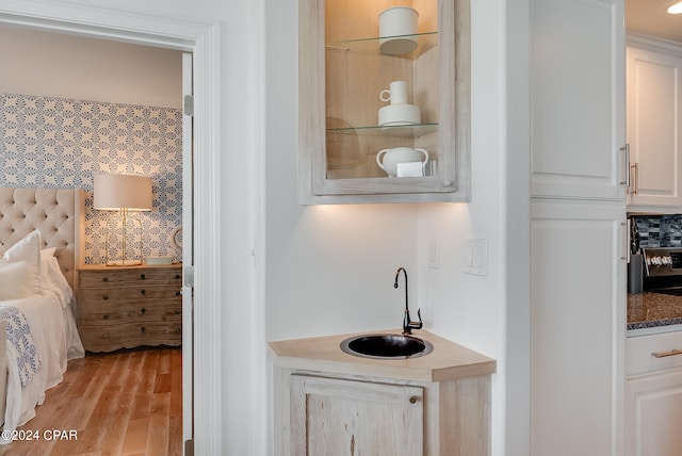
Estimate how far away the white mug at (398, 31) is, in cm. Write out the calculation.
Edge pixels: (398, 6), (398, 55)
Physical span ≈ 18.2 cm
Apparent span = 55 − 6 = 49 px
Focal length ≈ 410 px
Distance = focal length × physical span / apparent span = 410 × 18.2 / 49 = 152.3 cm
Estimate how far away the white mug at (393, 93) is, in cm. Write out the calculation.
Edge pixels: (379, 93), (407, 93)
Physical span ≈ 10.3 cm
Apparent span = 407 − 379 = 28 px
Distance = focal length × physical span / apparent span = 410 × 10.3 / 28 = 150.8 cm
